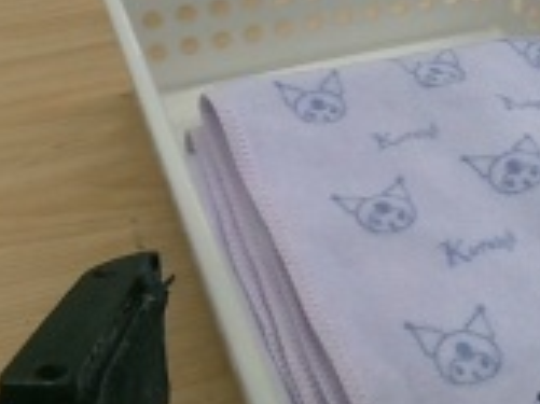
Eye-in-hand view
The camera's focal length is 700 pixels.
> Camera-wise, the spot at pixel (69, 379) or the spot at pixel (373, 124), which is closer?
The spot at pixel (69, 379).
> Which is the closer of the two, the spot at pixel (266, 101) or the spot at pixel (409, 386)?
The spot at pixel (409, 386).
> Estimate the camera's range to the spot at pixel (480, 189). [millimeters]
254 mm.
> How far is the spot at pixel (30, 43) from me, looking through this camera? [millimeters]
369 mm.
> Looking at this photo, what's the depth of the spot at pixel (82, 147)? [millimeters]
311 mm.
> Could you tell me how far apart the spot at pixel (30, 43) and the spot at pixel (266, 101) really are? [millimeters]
156 mm.
